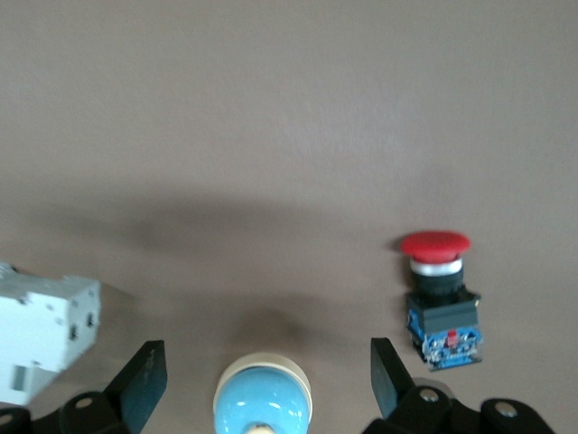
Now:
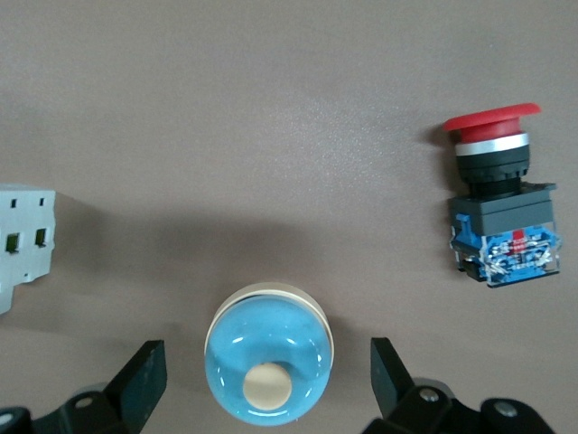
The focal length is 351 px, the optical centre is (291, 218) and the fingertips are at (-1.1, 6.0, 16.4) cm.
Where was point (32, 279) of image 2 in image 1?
[83, 350]
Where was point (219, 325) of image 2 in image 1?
[226, 389]
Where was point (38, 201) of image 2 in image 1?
[88, 293]
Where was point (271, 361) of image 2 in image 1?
[264, 423]
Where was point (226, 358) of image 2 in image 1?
[231, 418]
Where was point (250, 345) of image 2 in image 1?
[249, 410]
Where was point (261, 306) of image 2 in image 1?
[259, 378]
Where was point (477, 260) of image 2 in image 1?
[421, 350]
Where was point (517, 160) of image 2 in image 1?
[452, 280]
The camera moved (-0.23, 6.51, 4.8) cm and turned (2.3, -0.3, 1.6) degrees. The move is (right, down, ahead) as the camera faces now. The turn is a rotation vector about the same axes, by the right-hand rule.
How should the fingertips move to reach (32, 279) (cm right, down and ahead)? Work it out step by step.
Match in image 1: (83, 350)
Lens distortion: small
Without the rotation = (83, 350) rotated by (-2.3, 0.3, -1.6) degrees = (86, 372)
Disparity in y = 372 − 279 = 93 px
Pixels from centre = 372 − 218 = 154 px
Depth = (focal length × move down − pixels from centre × move ahead) ÷ disparity = (351 × 6.51 − 154 × 4.8) ÷ 93 = (2285.01 − 739.2) ÷ 93 = 1545.81 ÷ 93 = 16.6 cm
Right of the camera ≈ -12.4 cm
Down from the camera ≈ 3.0 cm
Offset = (right, down, depth) − fingertips = (-12.4, 3.0, 16.6) − (-1.1, 6.0, 16.4) = (-11.3, -3.0, 0.2) cm
Between the fingers? no
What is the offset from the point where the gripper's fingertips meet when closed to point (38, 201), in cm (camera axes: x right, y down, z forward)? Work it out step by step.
Match in image 1: (88, 293)
Lens distortion: small
Without the rotation = (88, 293) rotated by (-2.3, 0.3, -1.6) degrees = (91, 313)
Disparity in y = 313 − 201 = 112 px
Pixels from centre = 313 − 218 = 95 px
Depth = (focal length × move down − pixels from centre × move ahead) ÷ disparity = (351 × 6.51 − 95 × 4.8) ÷ 112 = (2285.01 − 456) ÷ 112 = 1829.01 ÷ 112 = 16.3 cm
Right of the camera ≈ -11.9 cm
Down from the camera ≈ -0.8 cm
Offset = (right, down, depth) − fingertips = (-11.9, -0.8, 16.3) − (-1.1, 6.0, 16.4) = (-10.8, -6.8, -0.1) cm
Between the fingers? no
